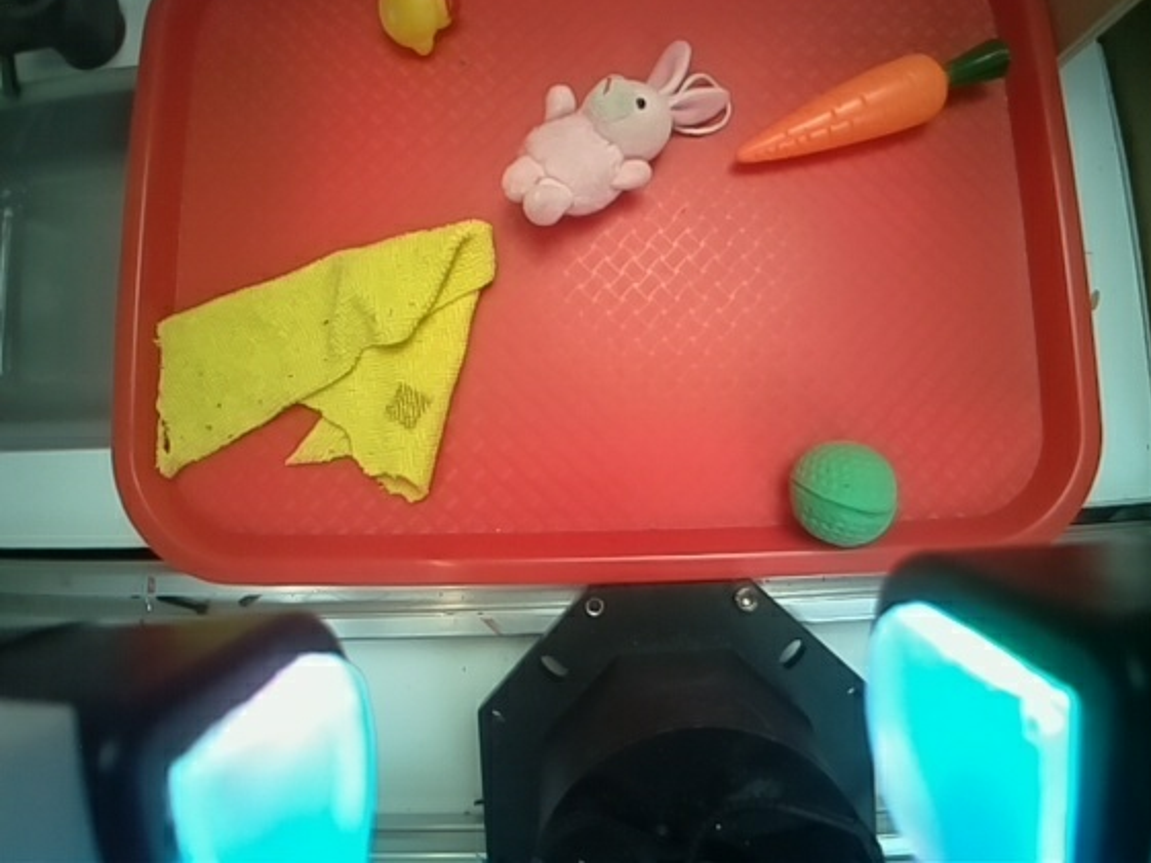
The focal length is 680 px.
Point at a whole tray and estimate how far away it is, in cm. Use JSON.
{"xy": [616, 552], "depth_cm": 26.1}
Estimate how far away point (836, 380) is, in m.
0.285
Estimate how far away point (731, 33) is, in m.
0.301
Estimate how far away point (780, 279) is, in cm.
28.8
